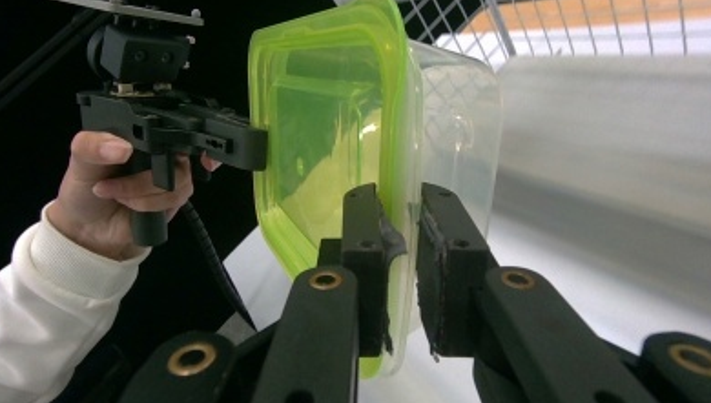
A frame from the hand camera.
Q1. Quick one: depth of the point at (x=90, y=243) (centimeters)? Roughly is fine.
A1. 31

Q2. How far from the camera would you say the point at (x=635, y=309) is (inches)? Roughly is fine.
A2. 10

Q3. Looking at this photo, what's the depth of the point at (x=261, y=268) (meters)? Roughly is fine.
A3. 0.51

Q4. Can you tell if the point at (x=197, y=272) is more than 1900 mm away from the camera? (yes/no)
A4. no

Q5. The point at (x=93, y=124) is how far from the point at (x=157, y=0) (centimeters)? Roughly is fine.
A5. 89

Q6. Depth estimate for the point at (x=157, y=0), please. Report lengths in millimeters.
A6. 950

